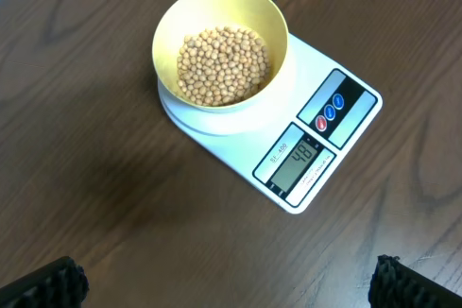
Question: Is the pale-yellow bowl at (193,15) inside 10 centimetres of the manipulator's finger tips? True or false?
Answer: false

Question: L/R offset to the white scale at (282,145) from the tips? Tell me briefly.
Answer: 5.3 centimetres to the right.

Question: how much further does the gripper need to advance to be level with the white scale at (282,145)
Tell me briefly.
Answer: Roughly 21.2 centimetres.

